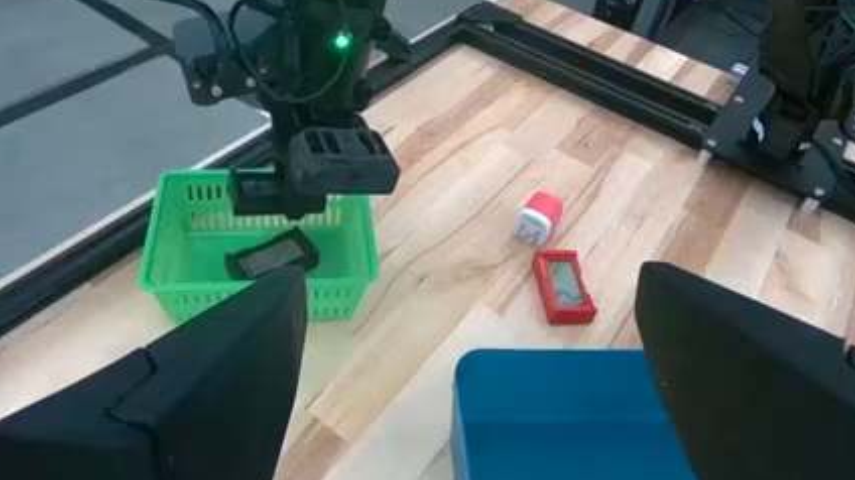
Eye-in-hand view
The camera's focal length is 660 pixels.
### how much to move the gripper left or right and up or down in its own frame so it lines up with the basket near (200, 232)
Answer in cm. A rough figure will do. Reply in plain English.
To center the basket near (200, 232) on the tool axis, the gripper moves 19 cm left and 16 cm down.

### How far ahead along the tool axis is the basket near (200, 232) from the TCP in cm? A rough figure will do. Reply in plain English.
The axial distance from the jaws to the basket near (200, 232) is 37 cm.

